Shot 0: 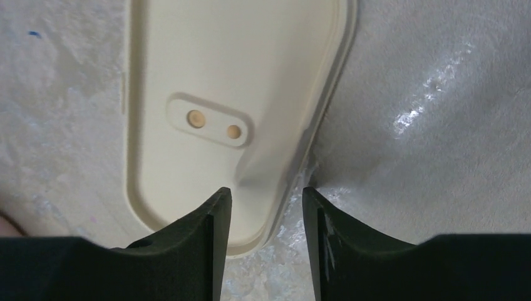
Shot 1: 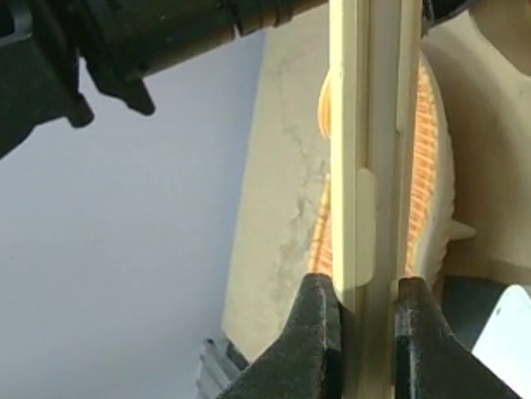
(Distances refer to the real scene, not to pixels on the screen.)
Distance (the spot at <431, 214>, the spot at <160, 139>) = 522 mm.
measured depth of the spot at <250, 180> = 805 mm.
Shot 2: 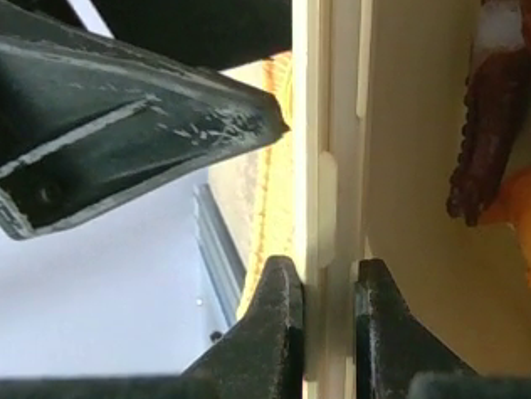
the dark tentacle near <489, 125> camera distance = 190 mm.
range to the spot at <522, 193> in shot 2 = 178 mm.
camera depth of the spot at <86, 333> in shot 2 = 876 mm.
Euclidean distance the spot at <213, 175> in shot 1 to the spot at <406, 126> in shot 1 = 744 mm.
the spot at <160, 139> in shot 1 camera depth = 822 mm.
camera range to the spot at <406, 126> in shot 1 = 103 mm.
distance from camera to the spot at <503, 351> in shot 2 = 206 mm.
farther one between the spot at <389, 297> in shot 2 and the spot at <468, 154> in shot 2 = The spot at <468, 154> in shot 2.
